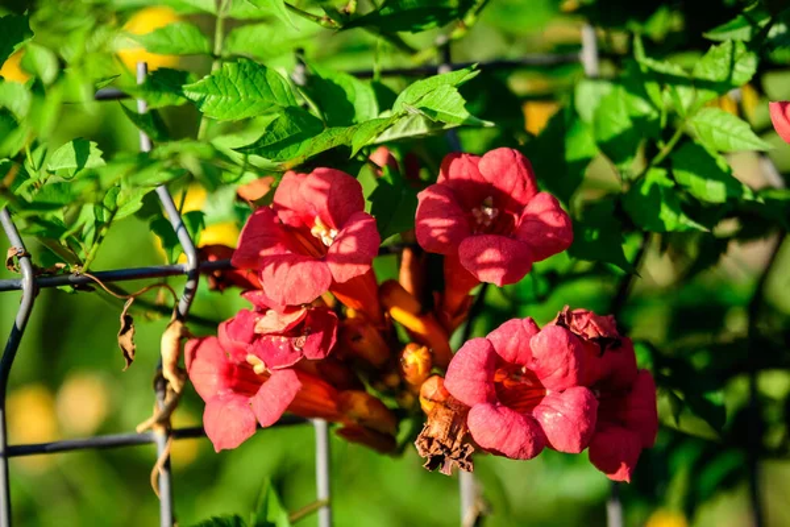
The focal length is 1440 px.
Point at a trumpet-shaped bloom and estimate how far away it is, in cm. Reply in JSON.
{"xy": [491, 216], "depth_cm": 51.8}
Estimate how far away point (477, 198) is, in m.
0.52
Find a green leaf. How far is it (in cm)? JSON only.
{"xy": [240, 91], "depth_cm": 48.7}
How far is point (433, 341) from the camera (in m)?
0.54
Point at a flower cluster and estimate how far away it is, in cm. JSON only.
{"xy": [368, 323], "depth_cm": 53.4}
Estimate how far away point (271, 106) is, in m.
0.49
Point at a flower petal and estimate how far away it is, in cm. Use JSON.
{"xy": [495, 258], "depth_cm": 48.0}
